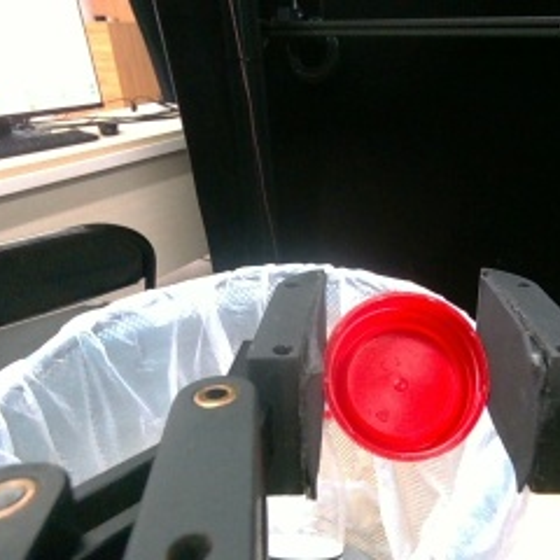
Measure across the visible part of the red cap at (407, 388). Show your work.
True size ~ 3.3 cm
Edges: (407, 292), (407, 460)
Apparent size = 460 - 292 = 168 px
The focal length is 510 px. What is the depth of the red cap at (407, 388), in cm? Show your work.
Distance from the camera = focal length * true size / apparent size = 510 * 3.3 / 168 = 10.0 cm
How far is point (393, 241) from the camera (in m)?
1.55
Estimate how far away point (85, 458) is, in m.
0.27
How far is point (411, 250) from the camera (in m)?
1.54
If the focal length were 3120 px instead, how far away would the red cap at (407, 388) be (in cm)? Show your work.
Distance from the camera = focal length * true size / apparent size = 3120 * 3.3 / 168 = 61.3 cm
